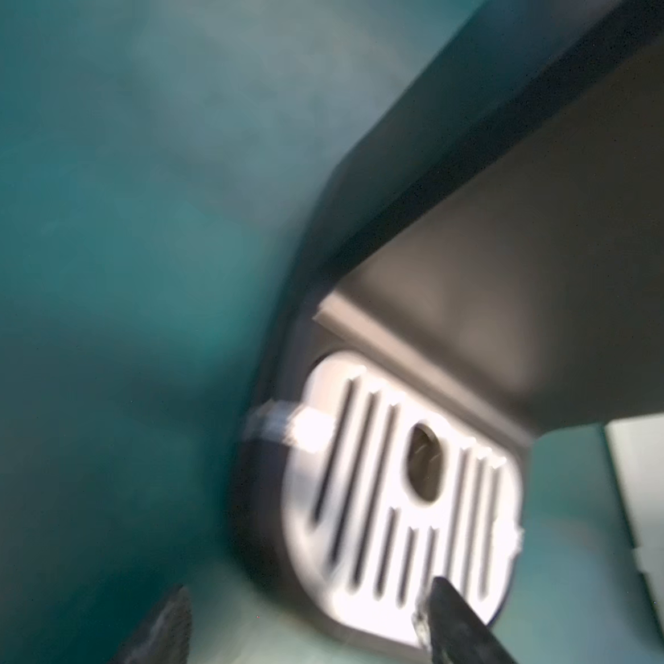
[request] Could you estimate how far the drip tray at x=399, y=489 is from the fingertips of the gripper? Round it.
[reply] 0.05 meters
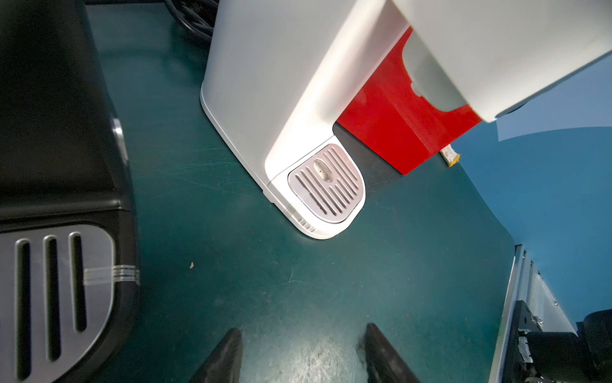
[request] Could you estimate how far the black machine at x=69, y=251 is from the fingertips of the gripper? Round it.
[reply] 0.12 meters
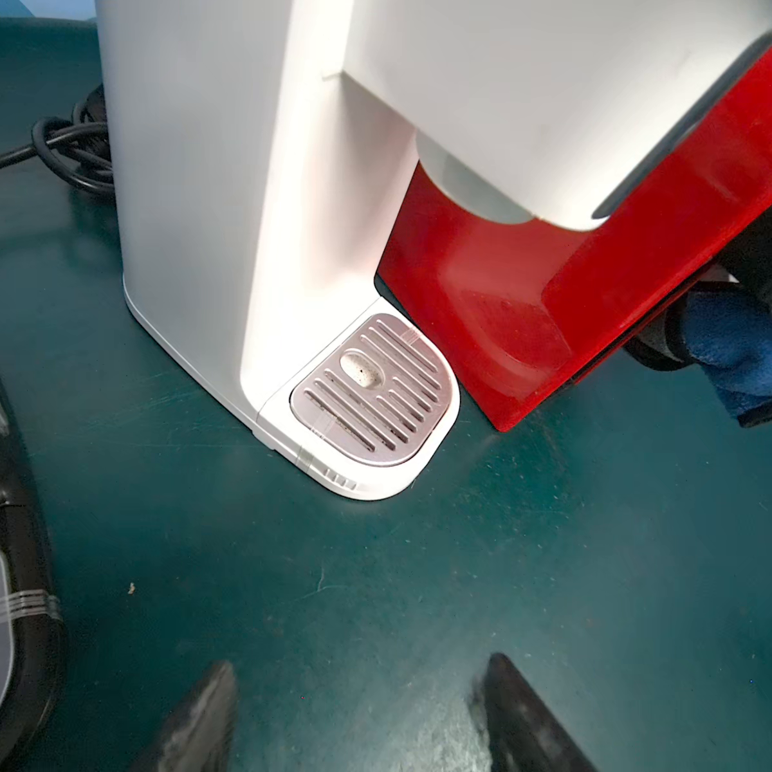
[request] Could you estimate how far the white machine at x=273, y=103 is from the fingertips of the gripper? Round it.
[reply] 0.13 meters
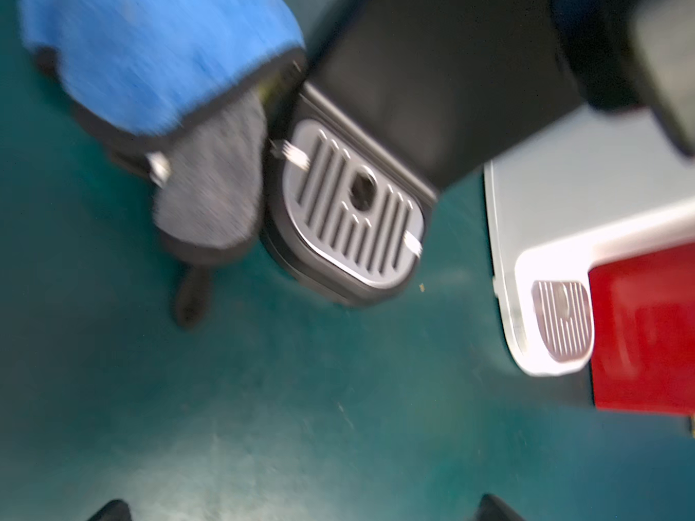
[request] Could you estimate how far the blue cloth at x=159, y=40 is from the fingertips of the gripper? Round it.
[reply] 0.13 meters
